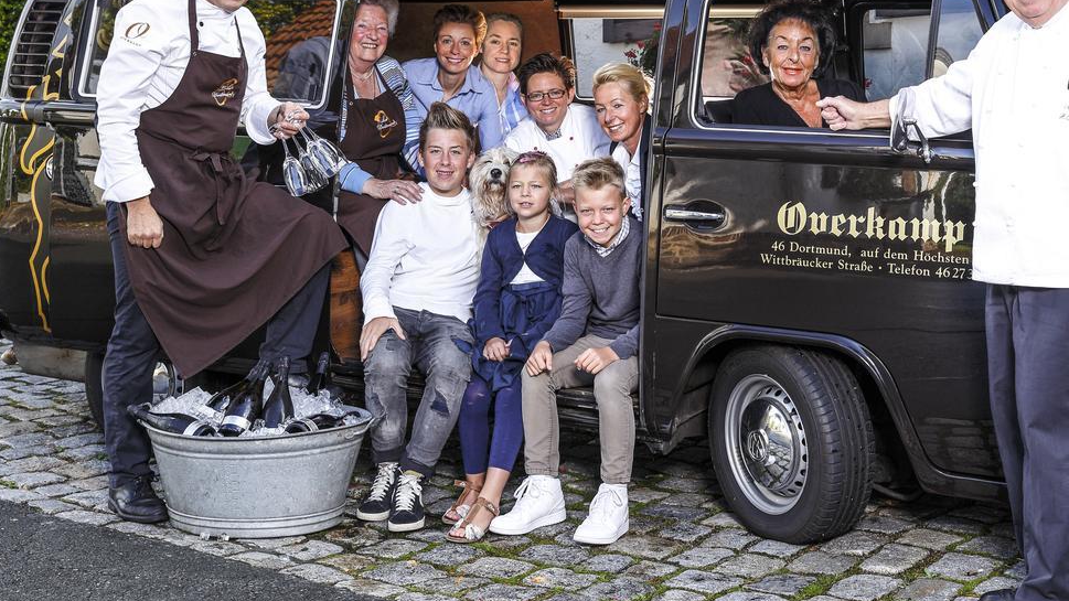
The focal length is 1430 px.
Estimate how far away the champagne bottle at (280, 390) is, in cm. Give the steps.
Endpoints: (281, 359), (280, 427)
True size ≈ 23.0 cm
Size in the image = √((281 - 280)² + (427 - 359)²) = 68 px
Distance = focal length × true size / size in the image = 1430 × 23.0 / 68 = 483.7 cm
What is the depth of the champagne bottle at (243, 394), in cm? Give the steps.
Endpoints: (260, 359), (234, 436)
True size ≈ 27.8 cm
Size in the image = √((260 - 234)² + (436 - 359)²) = 81 px
Distance = focal length × true size / size in the image = 1430 × 27.8 / 81 = 490.8 cm
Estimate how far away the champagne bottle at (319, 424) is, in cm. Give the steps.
Endpoints: (284, 428), (346, 417)
True size ≈ 21.4 cm
Size in the image = √((346 - 284)² + (428 - 417)²) = 63 px
Distance = focal length × true size / size in the image = 1430 × 21.4 / 63 = 485.7 cm
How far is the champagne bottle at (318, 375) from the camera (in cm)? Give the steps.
Endpoints: (326, 350), (315, 395)
True size ≈ 16.5 cm
Size in the image = √((326 - 315)² + (395 - 350)²) = 46 px
Distance = focal length × true size / size in the image = 1430 × 16.5 / 46 = 512.9 cm
